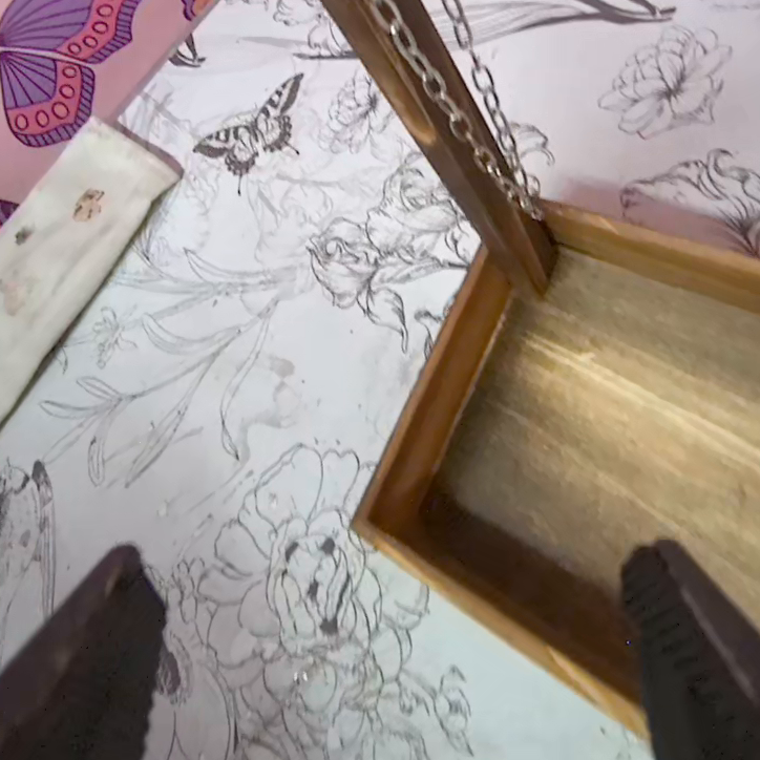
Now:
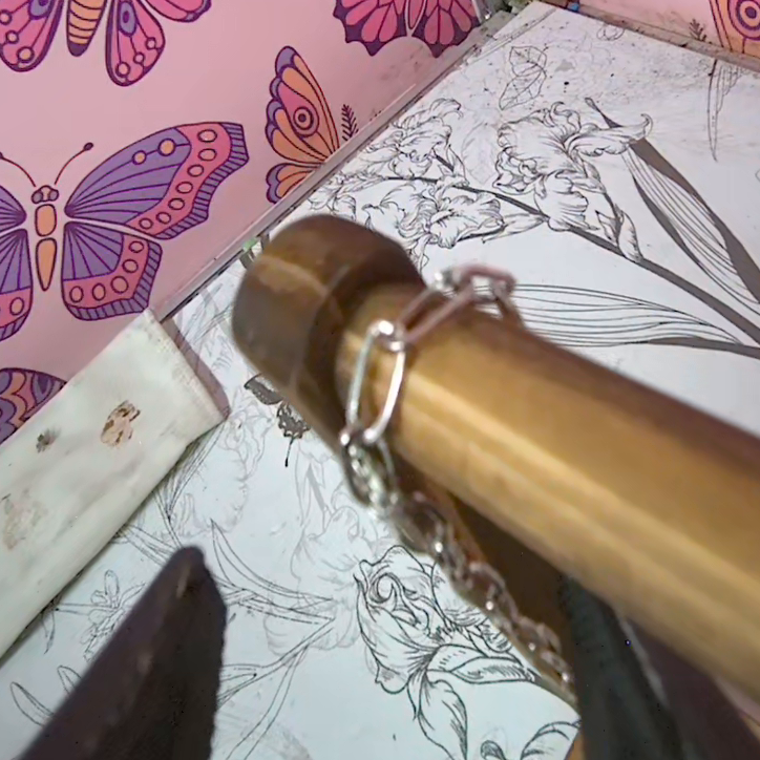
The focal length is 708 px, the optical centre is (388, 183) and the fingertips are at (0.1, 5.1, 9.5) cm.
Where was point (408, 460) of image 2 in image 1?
out of view
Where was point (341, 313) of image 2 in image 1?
out of view
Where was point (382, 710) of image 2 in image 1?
[340, 319]
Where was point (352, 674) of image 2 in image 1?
[313, 306]
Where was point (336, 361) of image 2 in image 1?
out of view
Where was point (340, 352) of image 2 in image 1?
out of view
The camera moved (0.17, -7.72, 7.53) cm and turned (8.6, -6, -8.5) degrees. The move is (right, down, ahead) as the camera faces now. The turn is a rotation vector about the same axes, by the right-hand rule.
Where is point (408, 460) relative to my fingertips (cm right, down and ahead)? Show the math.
In image 1: out of view, so can't triangulate
Depth by eye: about 7.7 cm
Right of the camera: about 0.2 cm
Down from the camera: about 2.8 cm
Offset = (right, down, depth) - fingertips = (0.2, 2.8, 7.7) - (0.1, 5.1, 9.5) = (0.1, -2.3, -1.8) cm
Between the fingers? no
